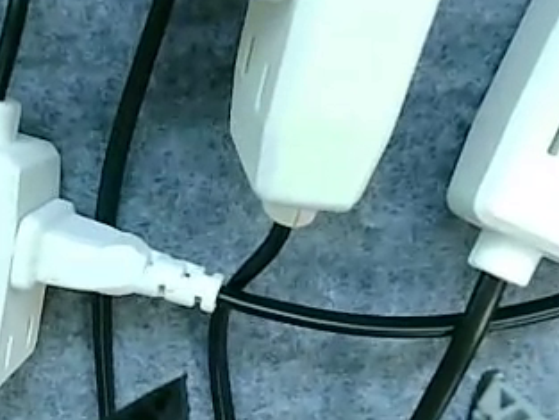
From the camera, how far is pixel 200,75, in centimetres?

Somewhere near 16.2 centimetres.

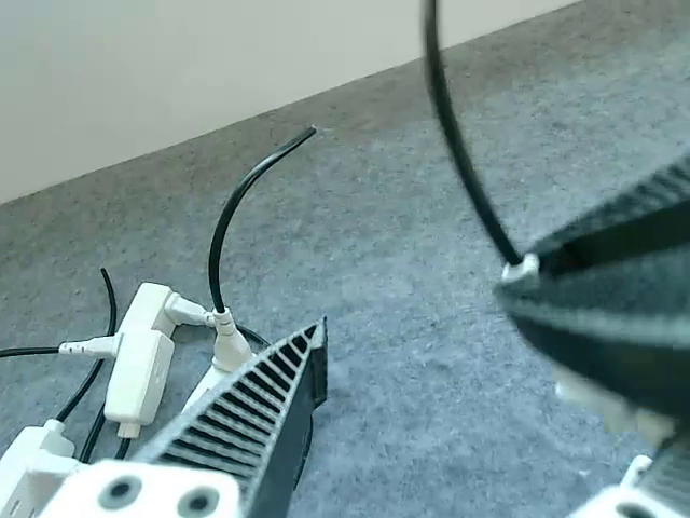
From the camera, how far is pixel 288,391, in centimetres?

Somewhere near 10.6 centimetres.

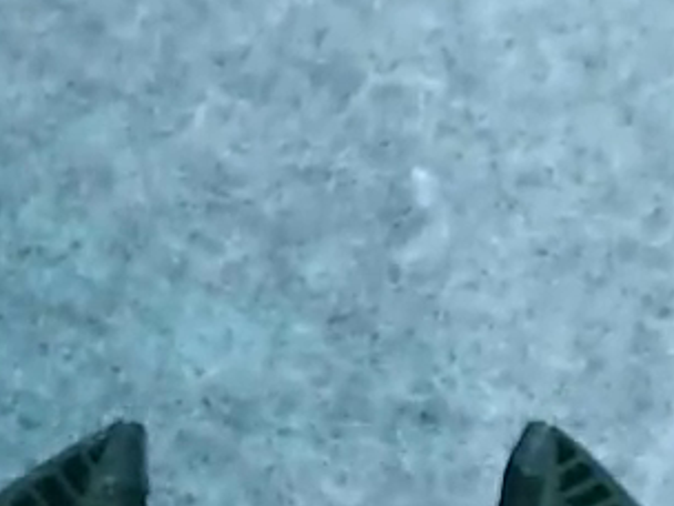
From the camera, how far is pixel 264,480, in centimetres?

Somewhere near 13.0 centimetres.

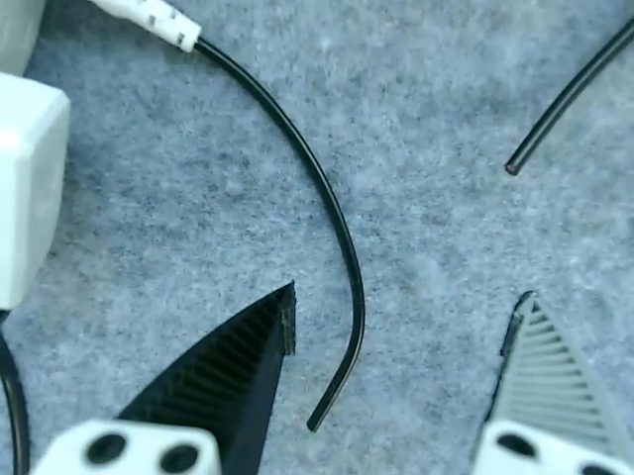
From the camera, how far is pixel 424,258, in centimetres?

Somewhere near 13.3 centimetres.

